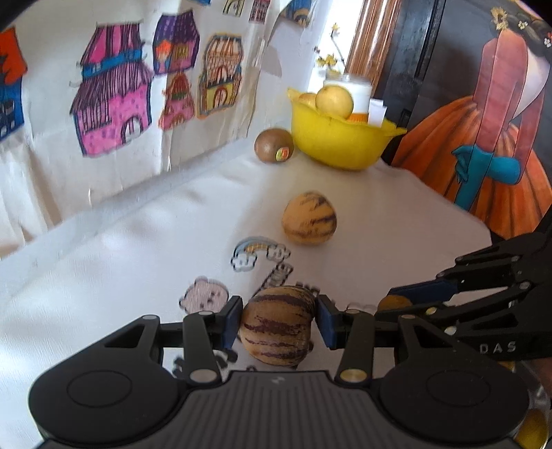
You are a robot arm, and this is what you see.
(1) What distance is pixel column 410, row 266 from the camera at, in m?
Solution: Roughly 0.268 m from the viewpoint.
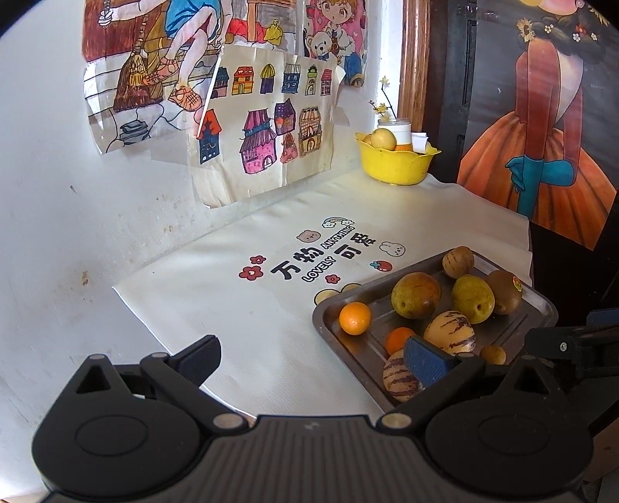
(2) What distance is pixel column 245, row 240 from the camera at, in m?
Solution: Roughly 0.438 m from the viewpoint.
